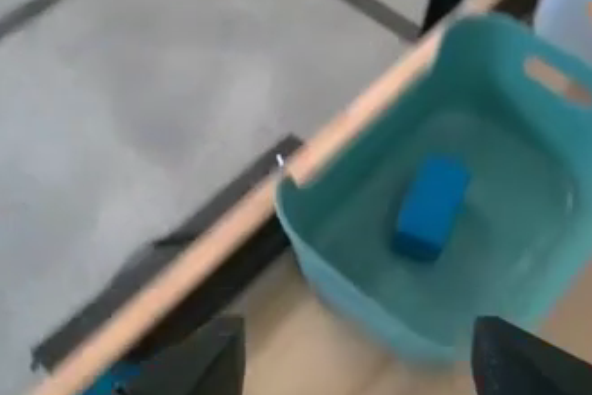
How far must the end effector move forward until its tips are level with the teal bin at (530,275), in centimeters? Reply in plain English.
Projected onto the approach axis, the distance from the fingertips to the teal bin at (530,275) comes to 23.5 cm.

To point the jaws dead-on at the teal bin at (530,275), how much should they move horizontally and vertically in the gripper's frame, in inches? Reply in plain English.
To line the gripper up with the teal bin at (530,275) in its own frame, it should move 4.8 in to the right and 3.4 in down.

